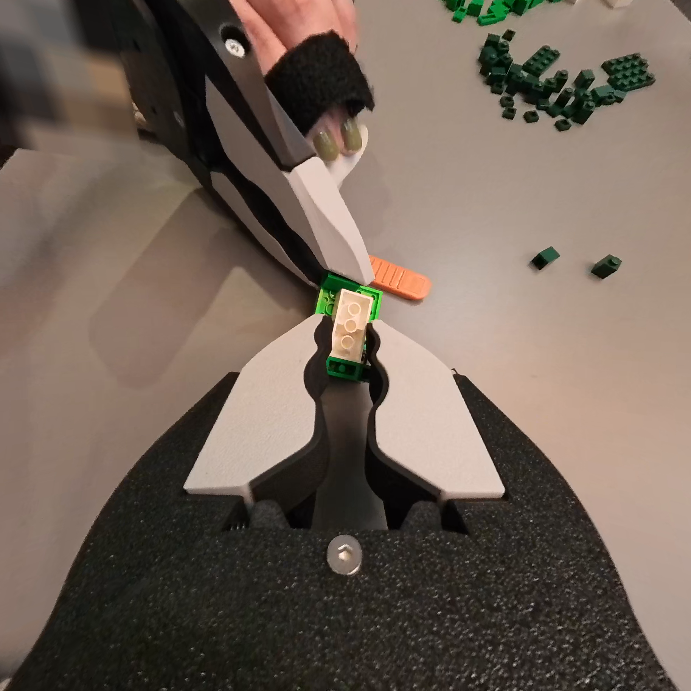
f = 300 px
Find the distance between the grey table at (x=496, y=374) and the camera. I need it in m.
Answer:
0.159
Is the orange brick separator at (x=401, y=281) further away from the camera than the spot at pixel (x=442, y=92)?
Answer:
No
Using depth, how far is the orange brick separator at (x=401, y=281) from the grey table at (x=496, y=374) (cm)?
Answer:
7.0
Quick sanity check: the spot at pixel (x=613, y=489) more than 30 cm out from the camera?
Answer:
No
